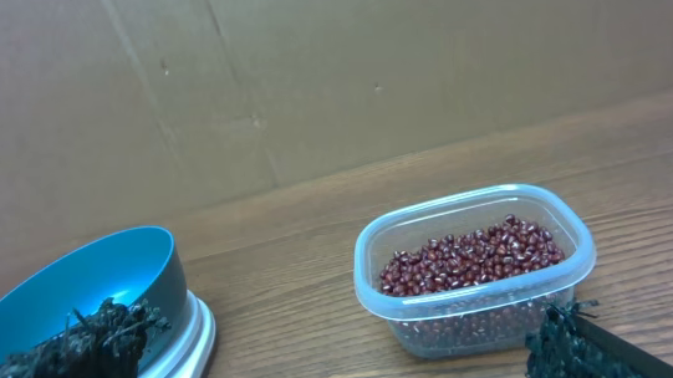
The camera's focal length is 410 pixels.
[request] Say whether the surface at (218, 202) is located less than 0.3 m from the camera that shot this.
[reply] nope
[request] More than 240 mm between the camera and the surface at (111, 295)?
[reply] yep
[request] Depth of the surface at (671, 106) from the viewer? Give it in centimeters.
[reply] approximately 51.0 cm
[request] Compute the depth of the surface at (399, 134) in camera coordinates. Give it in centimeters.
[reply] approximately 61.6 cm
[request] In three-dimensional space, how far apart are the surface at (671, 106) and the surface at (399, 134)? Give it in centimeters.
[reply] approximately 35.6 cm
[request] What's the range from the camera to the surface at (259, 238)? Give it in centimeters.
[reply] approximately 53.5 cm
